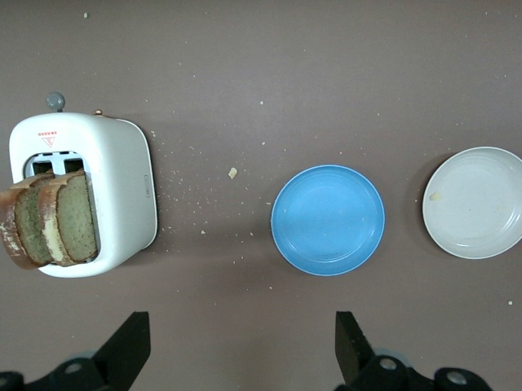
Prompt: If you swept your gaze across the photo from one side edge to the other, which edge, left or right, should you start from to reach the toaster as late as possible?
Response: right

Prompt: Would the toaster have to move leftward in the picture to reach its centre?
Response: no

